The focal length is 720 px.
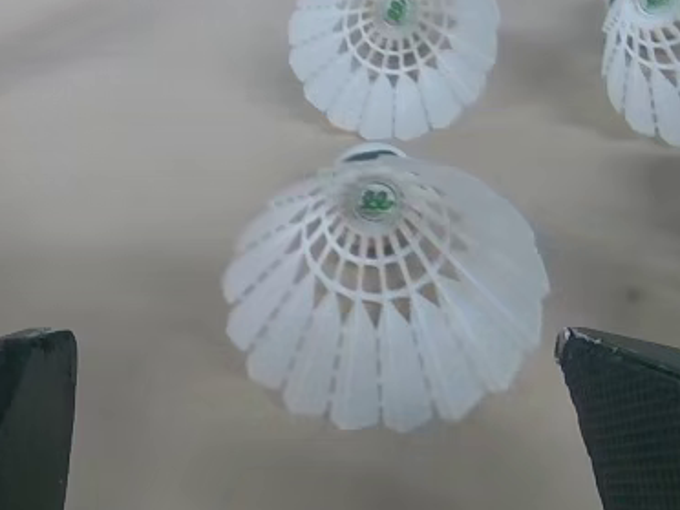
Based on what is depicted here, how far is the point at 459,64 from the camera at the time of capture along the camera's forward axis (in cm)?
23.8

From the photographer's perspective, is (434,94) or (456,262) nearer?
(456,262)

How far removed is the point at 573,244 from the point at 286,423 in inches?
3.22

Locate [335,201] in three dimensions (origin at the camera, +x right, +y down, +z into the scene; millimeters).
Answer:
(-2, -14, 188)

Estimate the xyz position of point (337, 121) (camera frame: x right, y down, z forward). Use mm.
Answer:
(-2, -43, 235)

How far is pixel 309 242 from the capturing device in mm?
185

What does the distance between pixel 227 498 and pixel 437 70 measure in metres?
0.154

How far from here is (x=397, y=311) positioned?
16.9 centimetres

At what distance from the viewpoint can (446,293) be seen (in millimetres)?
171

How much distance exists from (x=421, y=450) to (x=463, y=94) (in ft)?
0.435

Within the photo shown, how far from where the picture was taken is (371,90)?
23.6 centimetres

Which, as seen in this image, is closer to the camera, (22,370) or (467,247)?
(22,370)

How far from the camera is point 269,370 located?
0.529 feet

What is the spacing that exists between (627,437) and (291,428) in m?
0.077

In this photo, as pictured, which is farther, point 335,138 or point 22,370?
point 335,138

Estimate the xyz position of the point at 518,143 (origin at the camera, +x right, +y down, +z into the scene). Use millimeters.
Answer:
(50, -32, 215)

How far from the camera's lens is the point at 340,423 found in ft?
0.487

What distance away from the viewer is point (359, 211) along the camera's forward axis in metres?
0.186

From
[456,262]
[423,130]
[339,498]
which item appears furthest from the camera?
[423,130]

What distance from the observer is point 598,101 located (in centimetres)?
22.3

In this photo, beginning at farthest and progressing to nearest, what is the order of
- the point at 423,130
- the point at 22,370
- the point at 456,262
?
1. the point at 423,130
2. the point at 456,262
3. the point at 22,370

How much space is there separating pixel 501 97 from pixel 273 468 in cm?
14.5
